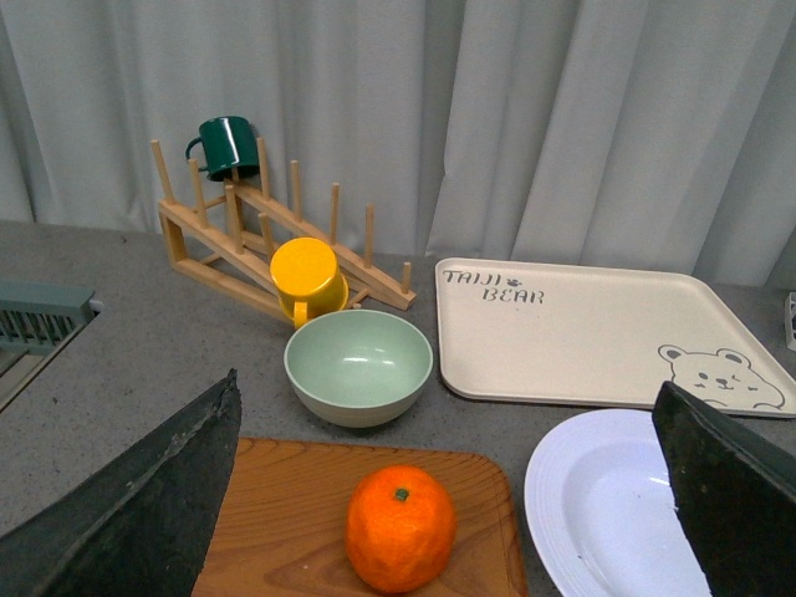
Carrying the plate @ column 611, row 510 to the orange @ column 401, row 529 means a horizontal move to the left in the frame.
The vertical direction in the image that takes the gripper toward the plate @ column 611, row 510 is down.
